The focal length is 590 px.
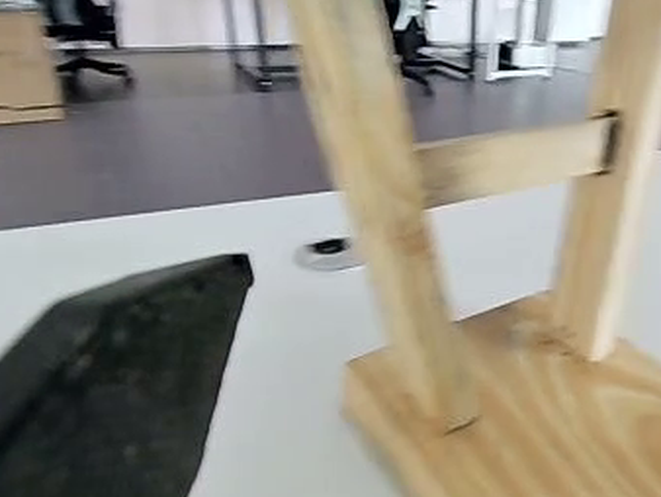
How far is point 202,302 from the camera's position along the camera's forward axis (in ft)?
0.294

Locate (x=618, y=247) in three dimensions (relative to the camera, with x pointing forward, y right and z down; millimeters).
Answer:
(258, 134, 0)

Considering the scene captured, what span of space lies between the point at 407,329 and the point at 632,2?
0.528 ft

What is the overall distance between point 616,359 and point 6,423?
0.947 ft

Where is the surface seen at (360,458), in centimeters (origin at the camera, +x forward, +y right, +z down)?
(26.5, 1.4, 9.3)

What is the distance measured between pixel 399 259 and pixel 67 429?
0.502 ft

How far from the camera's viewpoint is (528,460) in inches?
9.09

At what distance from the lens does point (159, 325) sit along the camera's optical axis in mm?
78

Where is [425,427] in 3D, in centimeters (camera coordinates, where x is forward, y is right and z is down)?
(24.8, 4.0, 7.6)

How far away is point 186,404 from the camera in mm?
85

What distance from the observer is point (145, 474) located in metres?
0.076

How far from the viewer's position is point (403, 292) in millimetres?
213

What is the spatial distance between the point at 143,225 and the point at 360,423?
10.88 inches

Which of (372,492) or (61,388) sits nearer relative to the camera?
(61,388)

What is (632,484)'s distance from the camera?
217 millimetres

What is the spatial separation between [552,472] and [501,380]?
0.056m

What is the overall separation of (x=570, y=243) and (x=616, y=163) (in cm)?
4.9

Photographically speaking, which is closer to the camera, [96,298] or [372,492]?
[96,298]

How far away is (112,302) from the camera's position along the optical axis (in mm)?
72

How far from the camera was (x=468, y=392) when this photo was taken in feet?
0.792
